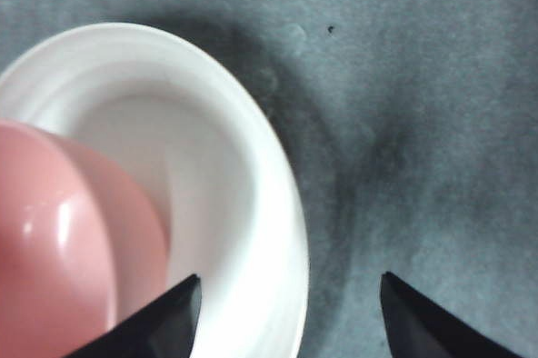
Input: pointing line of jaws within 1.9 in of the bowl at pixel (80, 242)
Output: no
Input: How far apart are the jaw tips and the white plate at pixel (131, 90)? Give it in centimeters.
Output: ~13.5 cm
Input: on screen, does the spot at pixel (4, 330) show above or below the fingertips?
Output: below
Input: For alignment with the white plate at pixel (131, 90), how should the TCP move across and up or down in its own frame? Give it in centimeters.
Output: left by 7.8 cm / up by 4.4 cm
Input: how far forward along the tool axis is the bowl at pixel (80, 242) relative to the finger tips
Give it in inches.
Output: ~3.2 in
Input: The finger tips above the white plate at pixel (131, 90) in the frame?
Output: no
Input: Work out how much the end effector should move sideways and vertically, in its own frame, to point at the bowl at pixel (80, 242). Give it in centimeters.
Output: left by 10.7 cm / down by 2.9 cm
